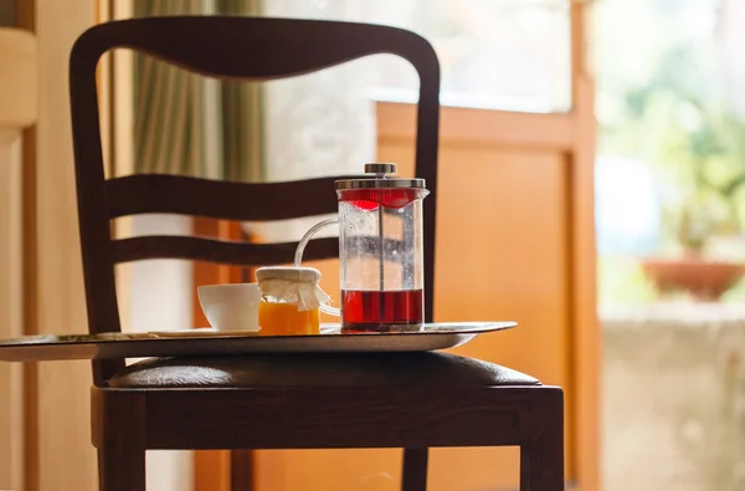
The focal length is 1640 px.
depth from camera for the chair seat About 1.56 m.
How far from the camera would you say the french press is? About 1.71 m.
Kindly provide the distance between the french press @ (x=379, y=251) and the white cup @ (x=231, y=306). About 0.17 m.
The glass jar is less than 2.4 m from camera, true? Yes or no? Yes.
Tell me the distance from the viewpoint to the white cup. About 1.75 m.
